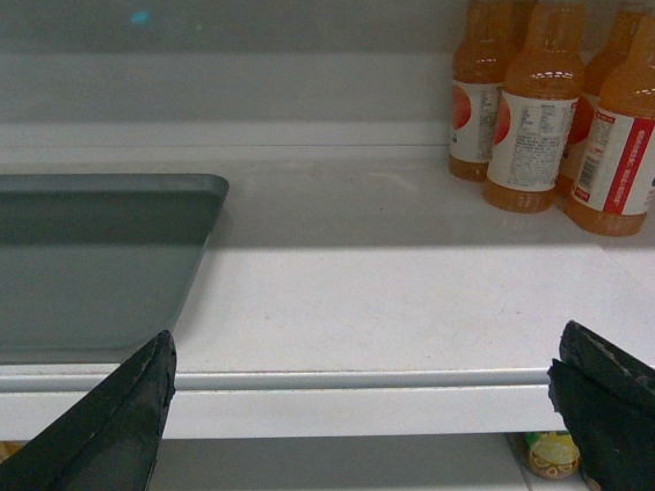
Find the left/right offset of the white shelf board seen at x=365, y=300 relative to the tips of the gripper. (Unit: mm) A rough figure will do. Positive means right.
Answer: +19
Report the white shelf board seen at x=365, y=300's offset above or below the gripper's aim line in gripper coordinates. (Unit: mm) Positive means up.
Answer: -132
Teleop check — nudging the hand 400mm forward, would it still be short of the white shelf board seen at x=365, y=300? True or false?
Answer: False.
